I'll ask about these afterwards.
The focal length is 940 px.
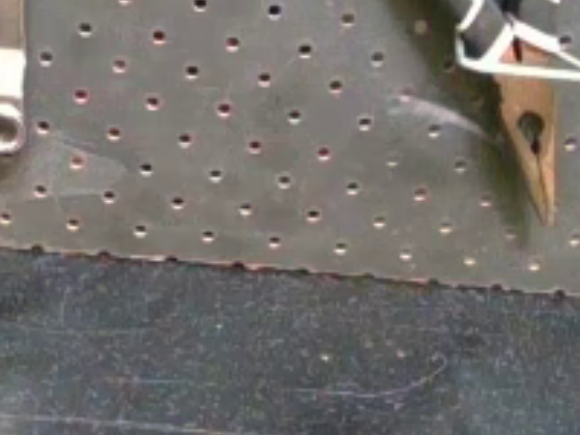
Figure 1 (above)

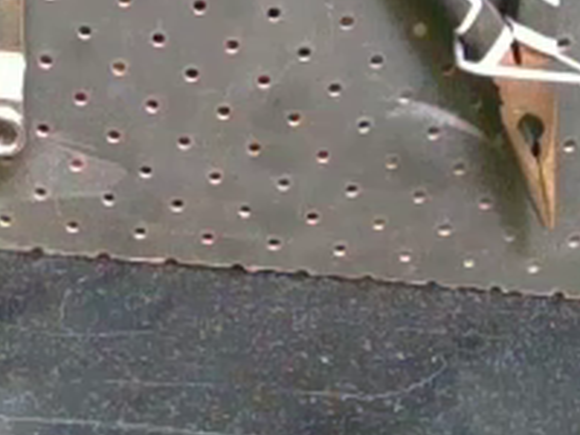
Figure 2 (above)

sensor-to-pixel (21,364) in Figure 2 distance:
12.1 inches
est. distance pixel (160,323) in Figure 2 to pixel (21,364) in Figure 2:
2.1 inches
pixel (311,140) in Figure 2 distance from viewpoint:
13.7 inches
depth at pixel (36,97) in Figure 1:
12.9 inches
